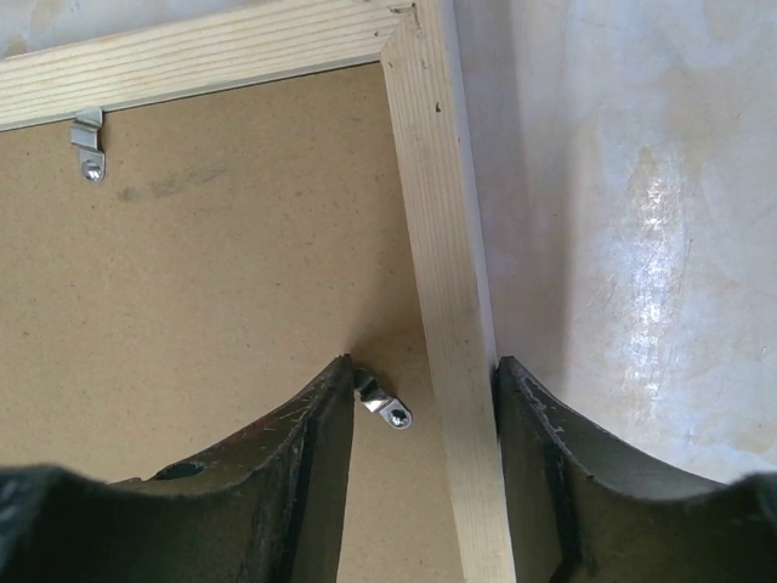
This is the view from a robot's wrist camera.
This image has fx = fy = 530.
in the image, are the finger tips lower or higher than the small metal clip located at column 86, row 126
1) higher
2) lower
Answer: 2
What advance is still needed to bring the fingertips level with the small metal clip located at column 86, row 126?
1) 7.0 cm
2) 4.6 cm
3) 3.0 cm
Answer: 2
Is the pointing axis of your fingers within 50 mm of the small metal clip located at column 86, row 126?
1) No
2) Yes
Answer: 1
